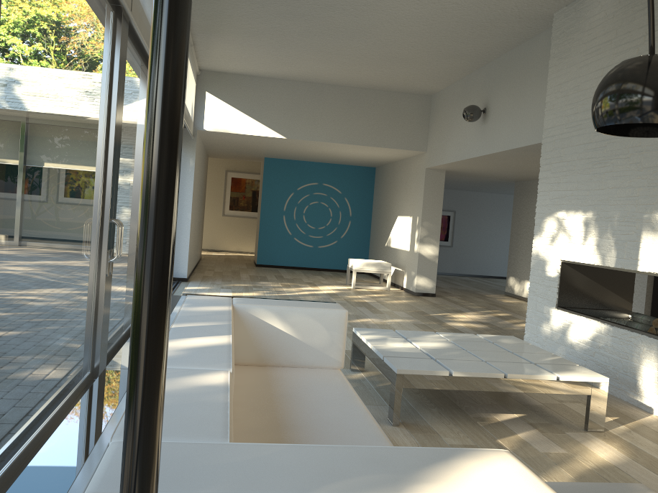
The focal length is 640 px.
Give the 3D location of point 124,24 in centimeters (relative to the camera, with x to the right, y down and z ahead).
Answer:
(-110, -120, 342)

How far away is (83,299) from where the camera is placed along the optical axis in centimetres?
313

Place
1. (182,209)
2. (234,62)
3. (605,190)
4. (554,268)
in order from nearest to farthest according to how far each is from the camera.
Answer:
(605,190), (554,268), (234,62), (182,209)

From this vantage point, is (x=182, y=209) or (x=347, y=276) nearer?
(x=182, y=209)

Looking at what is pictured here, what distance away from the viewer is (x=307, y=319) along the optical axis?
116 inches

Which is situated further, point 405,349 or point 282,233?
point 282,233

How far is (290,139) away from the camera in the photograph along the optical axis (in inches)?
369

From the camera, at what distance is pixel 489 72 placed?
24.5ft

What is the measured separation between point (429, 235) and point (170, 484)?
898cm

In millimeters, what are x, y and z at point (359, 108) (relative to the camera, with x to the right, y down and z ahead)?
(460, -2049, 9473)

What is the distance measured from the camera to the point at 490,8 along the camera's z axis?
5687 mm

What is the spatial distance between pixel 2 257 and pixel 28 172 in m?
0.34

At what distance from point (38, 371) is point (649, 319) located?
3969 millimetres

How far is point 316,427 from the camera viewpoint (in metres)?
2.12

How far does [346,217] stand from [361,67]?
513 centimetres

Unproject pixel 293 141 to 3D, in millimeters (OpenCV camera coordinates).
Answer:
(-532, -1589, 9605)

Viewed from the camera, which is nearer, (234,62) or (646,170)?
(646,170)

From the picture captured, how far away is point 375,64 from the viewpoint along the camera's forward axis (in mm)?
7995

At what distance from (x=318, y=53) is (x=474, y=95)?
6.54 ft

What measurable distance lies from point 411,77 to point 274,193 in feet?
16.1

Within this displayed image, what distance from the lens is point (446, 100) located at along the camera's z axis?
892cm

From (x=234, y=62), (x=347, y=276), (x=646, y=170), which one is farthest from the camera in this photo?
(x=347, y=276)

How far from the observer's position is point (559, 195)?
5.38 m
